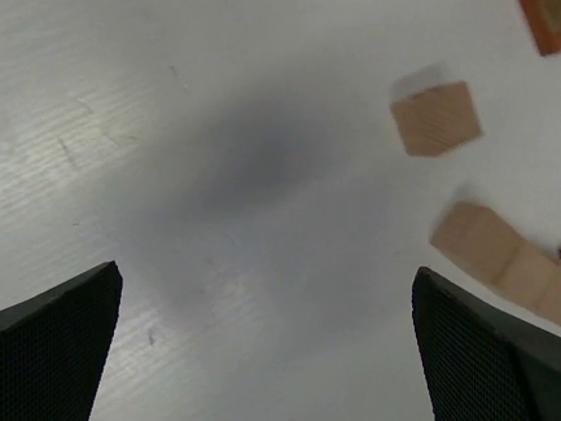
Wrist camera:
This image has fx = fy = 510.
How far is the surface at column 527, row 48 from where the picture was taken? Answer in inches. ~11 in.
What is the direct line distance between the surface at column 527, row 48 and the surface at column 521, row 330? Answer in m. ~0.25 m.
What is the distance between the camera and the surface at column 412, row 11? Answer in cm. ~27 cm.
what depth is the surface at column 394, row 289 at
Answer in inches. ~12 in.
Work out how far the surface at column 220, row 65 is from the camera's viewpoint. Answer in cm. ~25 cm.
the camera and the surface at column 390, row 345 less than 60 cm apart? Yes.
